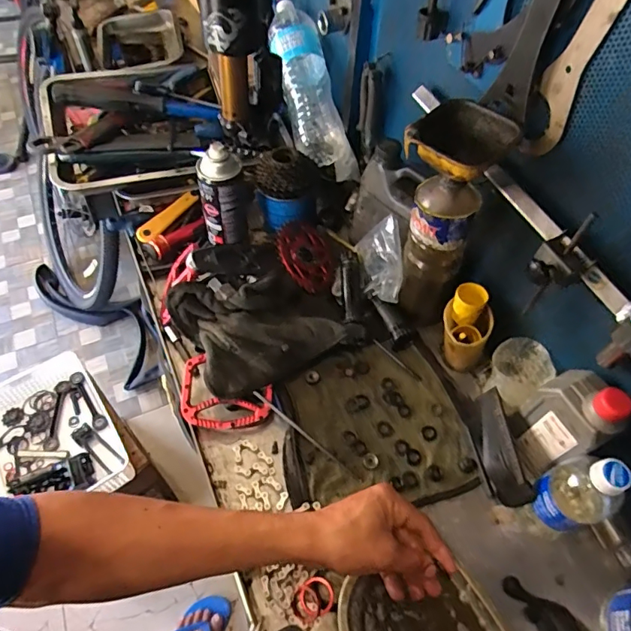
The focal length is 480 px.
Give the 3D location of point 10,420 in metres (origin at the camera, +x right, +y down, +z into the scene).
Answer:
(-0.681, 0.233, 1.092)

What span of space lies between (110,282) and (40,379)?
22.83 inches

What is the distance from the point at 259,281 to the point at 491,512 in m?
0.423

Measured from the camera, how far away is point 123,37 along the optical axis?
1204 mm

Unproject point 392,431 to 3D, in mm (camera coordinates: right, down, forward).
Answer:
(101, 151, 632)

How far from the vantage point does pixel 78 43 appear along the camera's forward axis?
1.008 meters

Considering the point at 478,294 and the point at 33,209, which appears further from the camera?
the point at 33,209

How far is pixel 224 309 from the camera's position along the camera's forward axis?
2.182 feet

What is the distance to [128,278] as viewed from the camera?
6.117ft

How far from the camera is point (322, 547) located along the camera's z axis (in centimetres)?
41.8

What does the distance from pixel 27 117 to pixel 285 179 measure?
2.208 m

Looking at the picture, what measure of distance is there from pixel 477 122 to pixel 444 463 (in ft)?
1.323

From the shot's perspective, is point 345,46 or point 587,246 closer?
point 587,246

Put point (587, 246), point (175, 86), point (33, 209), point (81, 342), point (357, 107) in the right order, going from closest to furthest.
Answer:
point (587, 246) < point (357, 107) < point (175, 86) < point (81, 342) < point (33, 209)

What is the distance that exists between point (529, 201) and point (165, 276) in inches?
20.86

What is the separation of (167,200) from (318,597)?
2.080ft

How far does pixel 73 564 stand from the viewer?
37.2 cm

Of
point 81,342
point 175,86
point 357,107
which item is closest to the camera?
point 357,107

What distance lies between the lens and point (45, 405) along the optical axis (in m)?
1.113

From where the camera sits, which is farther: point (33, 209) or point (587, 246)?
point (33, 209)

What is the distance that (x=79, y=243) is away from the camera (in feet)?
6.088

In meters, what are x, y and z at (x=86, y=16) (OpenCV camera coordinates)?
(-0.609, -0.793, 1.278)

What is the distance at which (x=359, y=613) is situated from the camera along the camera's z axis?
20.40 inches
